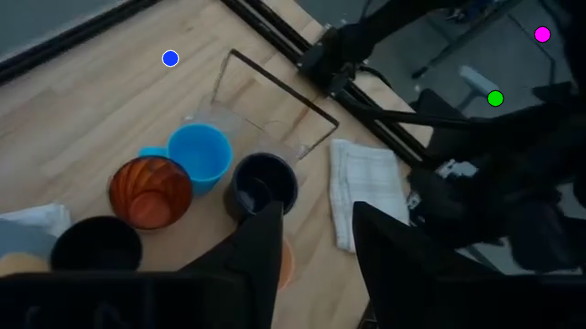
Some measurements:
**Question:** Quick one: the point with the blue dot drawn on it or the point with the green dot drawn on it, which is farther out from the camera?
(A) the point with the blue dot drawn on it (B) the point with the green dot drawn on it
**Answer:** (B) the point with the green dot drawn on it

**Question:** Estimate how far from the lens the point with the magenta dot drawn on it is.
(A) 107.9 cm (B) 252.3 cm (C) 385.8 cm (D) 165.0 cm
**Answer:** (C) 385.8 cm

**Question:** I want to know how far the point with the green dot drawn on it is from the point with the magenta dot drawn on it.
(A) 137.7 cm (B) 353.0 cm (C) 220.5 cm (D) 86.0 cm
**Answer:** (B) 353.0 cm

